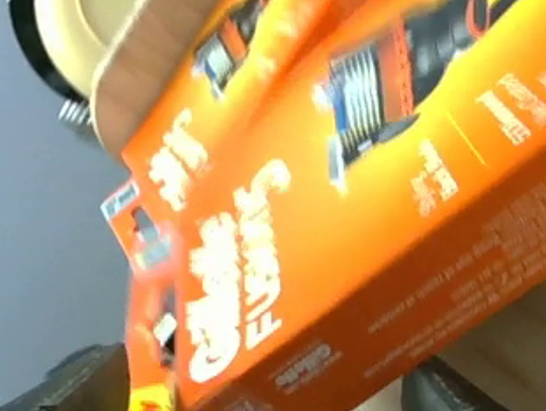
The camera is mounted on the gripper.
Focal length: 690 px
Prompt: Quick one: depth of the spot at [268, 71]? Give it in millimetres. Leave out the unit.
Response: 254

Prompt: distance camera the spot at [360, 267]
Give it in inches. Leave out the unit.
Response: 4.8

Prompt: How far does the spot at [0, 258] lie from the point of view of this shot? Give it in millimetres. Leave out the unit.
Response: 903

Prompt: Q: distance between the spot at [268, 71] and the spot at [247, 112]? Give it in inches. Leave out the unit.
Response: 0.6

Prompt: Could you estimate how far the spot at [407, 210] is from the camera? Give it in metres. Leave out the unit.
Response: 0.121

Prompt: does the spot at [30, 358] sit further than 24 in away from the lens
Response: Yep

